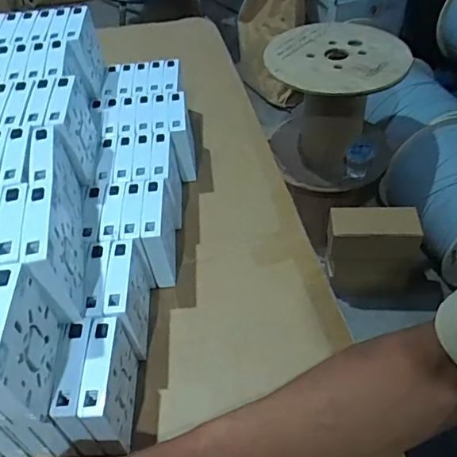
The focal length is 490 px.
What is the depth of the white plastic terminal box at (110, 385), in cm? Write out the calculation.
Opposite edges: (116, 318), (102, 450)
Real span ≈ 11.4 cm
Span in the image = √((116 − 102)² + (450 − 318)²) = 133 px
Depth = focal length × real span ÷ span in the image = 490 × 11.4 ÷ 133 = 42.0 cm
